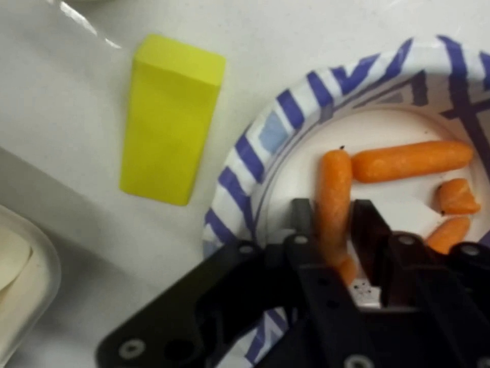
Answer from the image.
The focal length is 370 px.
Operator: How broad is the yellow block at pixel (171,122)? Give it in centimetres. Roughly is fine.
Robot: 3 cm.
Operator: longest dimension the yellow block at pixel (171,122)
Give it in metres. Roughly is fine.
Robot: 0.06 m.
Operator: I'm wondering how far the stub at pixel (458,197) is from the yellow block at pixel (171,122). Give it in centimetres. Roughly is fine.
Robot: 13 cm.
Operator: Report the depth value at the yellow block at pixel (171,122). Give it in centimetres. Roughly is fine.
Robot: 14 cm.
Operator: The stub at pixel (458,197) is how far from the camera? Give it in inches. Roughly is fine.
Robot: 7 in.
